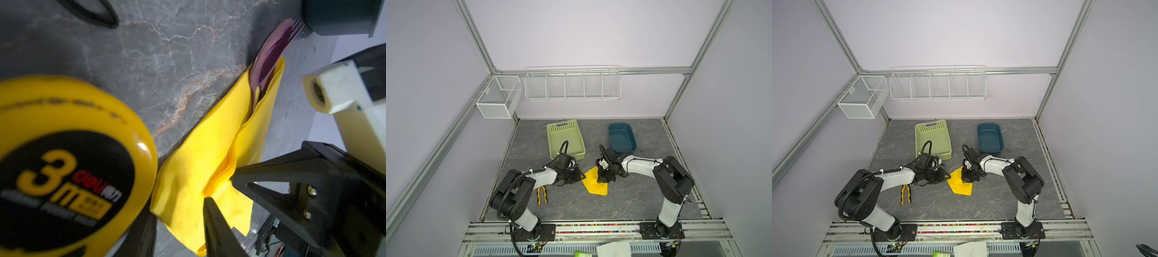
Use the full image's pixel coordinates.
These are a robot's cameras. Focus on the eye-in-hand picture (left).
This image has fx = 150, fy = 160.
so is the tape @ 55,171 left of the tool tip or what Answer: Yep.
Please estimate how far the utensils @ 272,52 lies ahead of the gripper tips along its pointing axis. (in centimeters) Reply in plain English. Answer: In the gripper's forward direction, the gap from the tips to the utensils @ 272,52 measures 8.1 centimeters.
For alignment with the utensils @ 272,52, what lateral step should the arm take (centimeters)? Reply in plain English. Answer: The sideways correction needed to align the end effector with the utensils @ 272,52 is 8.6 centimeters to the right.
